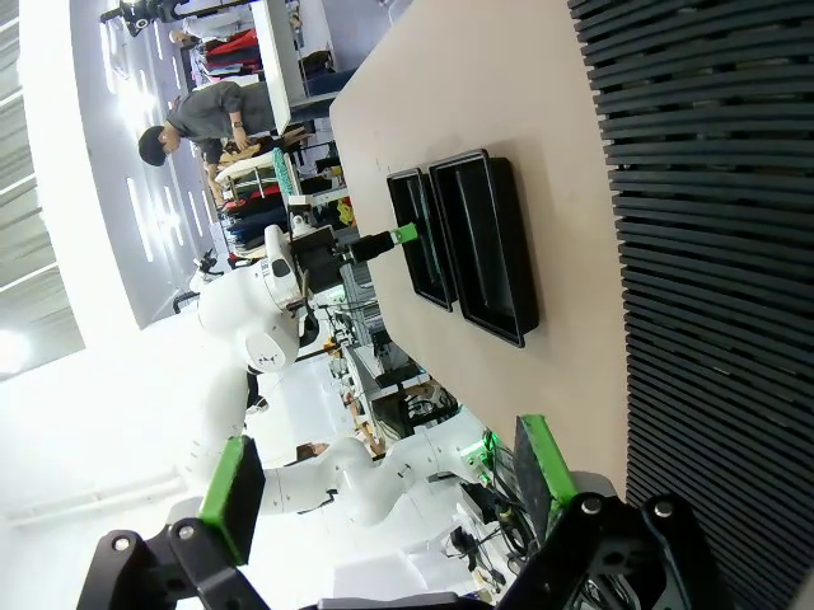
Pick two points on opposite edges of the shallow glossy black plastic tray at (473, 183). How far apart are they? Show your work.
Physical span: about 19.3 cm
Edge pixels: (466, 153), (511, 343)
Apparent span = sqrt((511 - 466)^2 + (343 - 153)^2) = 195 px
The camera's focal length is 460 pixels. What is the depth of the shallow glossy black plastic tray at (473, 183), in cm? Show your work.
Distance from the camera = focal length * physical span / apparent span = 460 * 19.3 / 195 = 45.5 cm
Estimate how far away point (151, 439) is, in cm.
378.8
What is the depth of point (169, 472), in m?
3.905
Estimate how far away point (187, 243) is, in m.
6.201
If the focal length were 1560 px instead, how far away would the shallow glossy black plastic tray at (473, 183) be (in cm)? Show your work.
Distance from the camera = focal length * physical span / apparent span = 1560 * 19.3 / 195 = 154.4 cm
